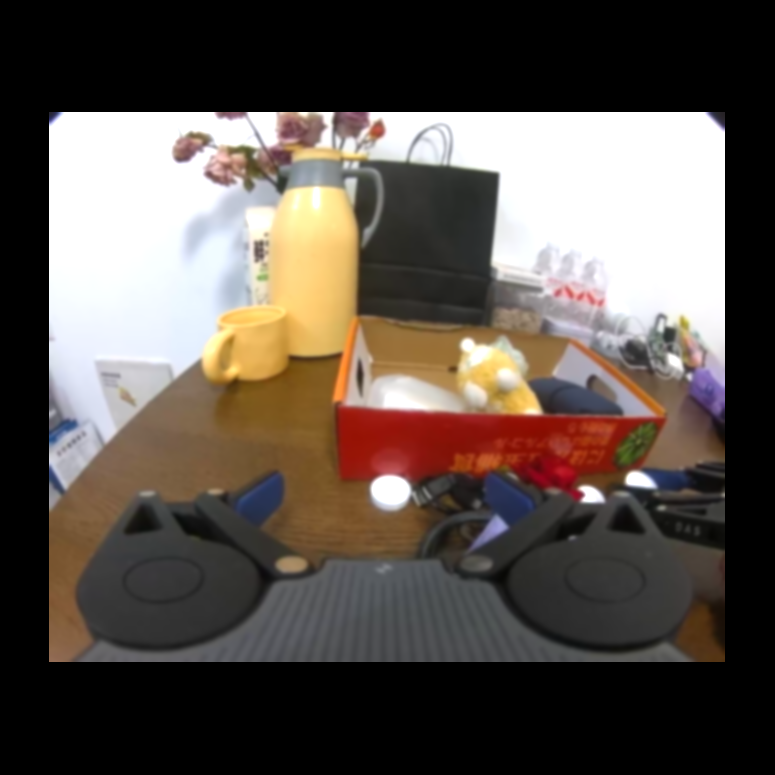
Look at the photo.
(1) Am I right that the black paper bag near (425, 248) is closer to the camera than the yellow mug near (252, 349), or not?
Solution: Nope
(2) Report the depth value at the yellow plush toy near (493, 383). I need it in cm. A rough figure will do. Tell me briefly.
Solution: Maybe 25 cm.
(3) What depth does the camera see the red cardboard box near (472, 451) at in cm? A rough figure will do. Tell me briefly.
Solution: The red cardboard box near (472, 451) sits about 23 cm away.
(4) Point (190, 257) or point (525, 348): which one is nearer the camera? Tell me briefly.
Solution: It looks like point (525, 348) is nearer.
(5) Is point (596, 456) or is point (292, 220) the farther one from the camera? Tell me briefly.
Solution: The more distant is point (292, 220).
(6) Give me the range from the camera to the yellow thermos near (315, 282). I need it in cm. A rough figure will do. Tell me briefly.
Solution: I'd estimate 41 cm.
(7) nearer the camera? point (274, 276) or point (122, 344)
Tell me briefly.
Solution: Closer: point (274, 276)
